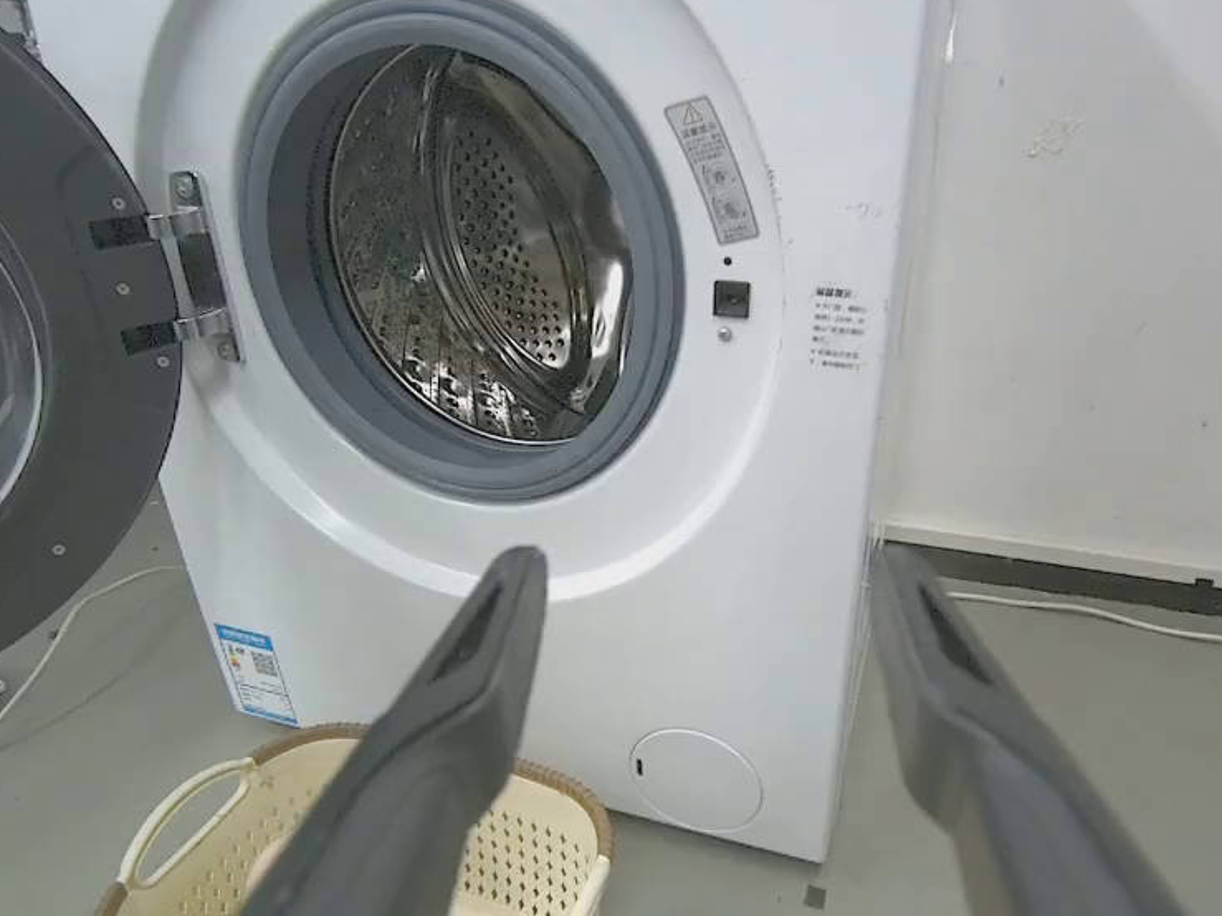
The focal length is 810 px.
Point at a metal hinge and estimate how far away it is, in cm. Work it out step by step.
Position in the image: (179, 229)
Endpoints: (168, 184), (206, 345)
Size in the image = √((206 - 168)² + (345 - 184)²) = 165 px
Actual size ≈ 11.8 cm
Depth = focal length · actual size / size in the image = 810 · 11.8 / 165 = 57.9 cm
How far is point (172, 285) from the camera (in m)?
0.584
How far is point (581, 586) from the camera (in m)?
0.613
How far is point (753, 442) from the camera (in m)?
0.513
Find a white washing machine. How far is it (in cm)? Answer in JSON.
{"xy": [465, 257], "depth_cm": 81.5}
